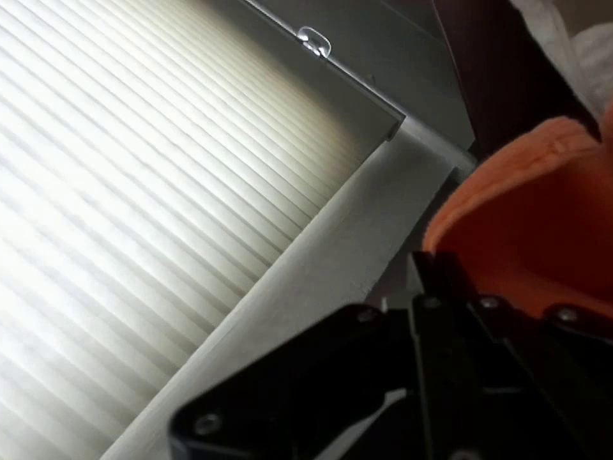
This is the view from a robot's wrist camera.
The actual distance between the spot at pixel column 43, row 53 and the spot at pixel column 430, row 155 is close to 17.7 in.
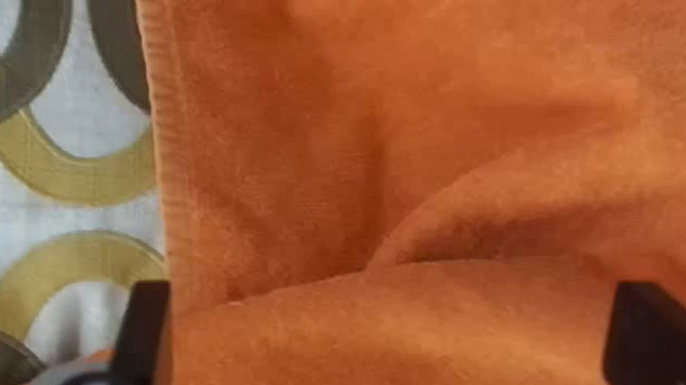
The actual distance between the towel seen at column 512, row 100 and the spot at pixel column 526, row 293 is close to 3.2 in.
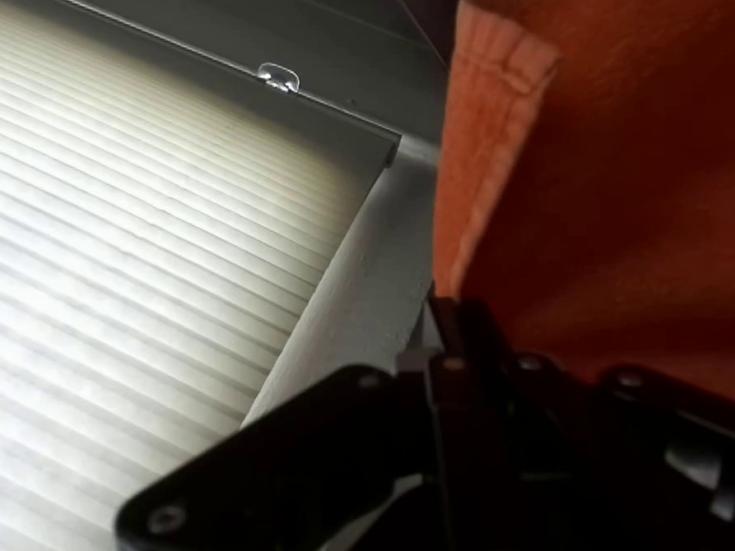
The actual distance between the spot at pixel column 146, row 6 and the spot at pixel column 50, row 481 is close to 21.5 in.
